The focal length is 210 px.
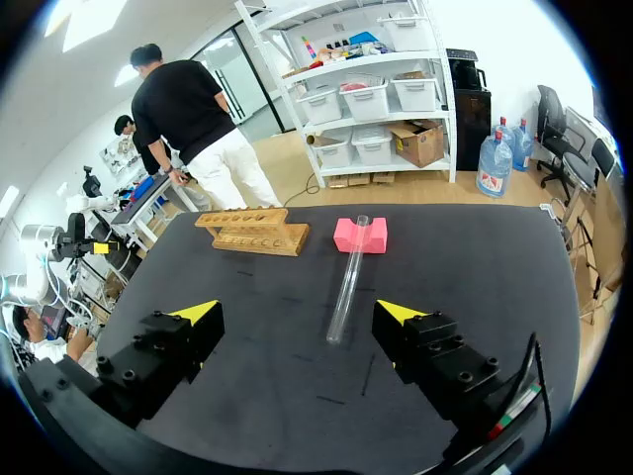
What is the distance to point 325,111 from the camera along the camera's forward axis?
1298 millimetres

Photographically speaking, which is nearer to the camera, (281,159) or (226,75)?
(281,159)

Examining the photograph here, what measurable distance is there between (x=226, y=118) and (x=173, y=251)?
2.848ft

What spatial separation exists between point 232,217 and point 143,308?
1.291ft

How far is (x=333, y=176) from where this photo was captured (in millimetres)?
1828

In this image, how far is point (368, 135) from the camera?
1412mm

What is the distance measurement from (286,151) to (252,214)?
8.698 ft

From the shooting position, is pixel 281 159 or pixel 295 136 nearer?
pixel 281 159

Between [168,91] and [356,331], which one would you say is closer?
[356,331]

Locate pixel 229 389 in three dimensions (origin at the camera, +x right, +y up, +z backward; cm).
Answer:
(-11.0, -23.9, -23.2)

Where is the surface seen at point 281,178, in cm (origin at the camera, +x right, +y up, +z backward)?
(-24.8, 57.8, -228.1)

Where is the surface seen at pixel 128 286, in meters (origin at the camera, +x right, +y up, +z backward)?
(-0.631, -0.202, -0.533)

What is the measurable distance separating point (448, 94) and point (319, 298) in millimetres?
1407

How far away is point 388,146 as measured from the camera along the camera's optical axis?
4.430 ft

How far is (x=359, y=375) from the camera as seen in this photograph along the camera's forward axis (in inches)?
7.95

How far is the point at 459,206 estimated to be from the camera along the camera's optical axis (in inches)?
12.13

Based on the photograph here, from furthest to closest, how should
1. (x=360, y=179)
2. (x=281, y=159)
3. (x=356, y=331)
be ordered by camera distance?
(x=281, y=159) → (x=360, y=179) → (x=356, y=331)

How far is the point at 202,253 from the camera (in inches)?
19.29

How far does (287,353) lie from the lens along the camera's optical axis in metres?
0.254

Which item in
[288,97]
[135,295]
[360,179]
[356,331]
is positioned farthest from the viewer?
[360,179]

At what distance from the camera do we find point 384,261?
302 millimetres

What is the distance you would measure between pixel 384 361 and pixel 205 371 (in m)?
0.278

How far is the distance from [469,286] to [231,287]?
403 millimetres
